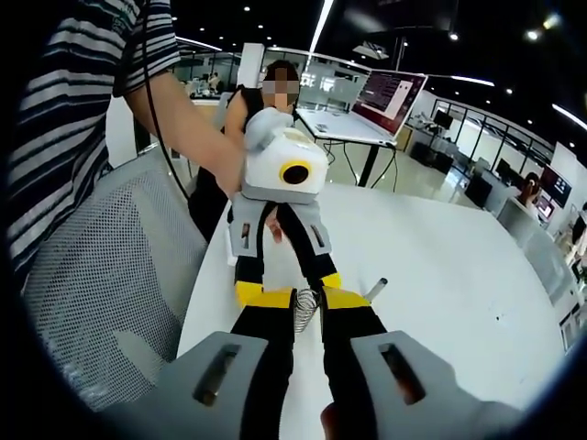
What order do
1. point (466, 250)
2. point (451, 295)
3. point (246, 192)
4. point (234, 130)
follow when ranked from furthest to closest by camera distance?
1. point (234, 130)
2. point (466, 250)
3. point (451, 295)
4. point (246, 192)

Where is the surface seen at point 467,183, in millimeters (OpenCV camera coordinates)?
(3884, -616, 3298)

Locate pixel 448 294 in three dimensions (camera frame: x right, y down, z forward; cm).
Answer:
(31.0, 17.8, 29.3)

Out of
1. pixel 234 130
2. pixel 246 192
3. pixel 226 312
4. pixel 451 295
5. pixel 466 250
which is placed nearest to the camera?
pixel 246 192

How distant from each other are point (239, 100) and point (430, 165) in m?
4.691

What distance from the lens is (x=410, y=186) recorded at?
8.599 feet

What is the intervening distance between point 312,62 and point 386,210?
533.7 cm

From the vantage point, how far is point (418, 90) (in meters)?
0.424

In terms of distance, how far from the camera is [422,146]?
3918 millimetres

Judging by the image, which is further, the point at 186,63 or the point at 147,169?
the point at 186,63

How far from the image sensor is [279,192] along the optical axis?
0.596ft

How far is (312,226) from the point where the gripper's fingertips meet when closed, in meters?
0.082

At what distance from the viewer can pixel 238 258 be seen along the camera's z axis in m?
0.155

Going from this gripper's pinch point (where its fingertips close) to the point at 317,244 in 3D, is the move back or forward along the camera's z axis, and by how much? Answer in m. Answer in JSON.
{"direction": "forward", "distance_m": 0.061}

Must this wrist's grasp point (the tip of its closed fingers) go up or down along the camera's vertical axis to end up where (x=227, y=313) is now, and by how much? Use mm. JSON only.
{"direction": "down", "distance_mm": 72}

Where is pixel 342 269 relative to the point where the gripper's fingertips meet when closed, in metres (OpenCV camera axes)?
(0.067, 0.040, 0.195)

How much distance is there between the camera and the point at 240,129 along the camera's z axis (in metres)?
0.894

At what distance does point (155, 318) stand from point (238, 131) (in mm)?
912

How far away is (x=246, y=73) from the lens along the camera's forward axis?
12.177 ft

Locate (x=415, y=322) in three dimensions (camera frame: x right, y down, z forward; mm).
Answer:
(188, 185, 240)

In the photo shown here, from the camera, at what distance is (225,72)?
384.5 cm

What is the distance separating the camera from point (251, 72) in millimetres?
3713

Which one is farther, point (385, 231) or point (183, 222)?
point (385, 231)

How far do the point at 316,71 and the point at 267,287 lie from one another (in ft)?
18.148

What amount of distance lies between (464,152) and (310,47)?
4.904 meters

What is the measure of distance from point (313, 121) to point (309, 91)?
4.839 meters
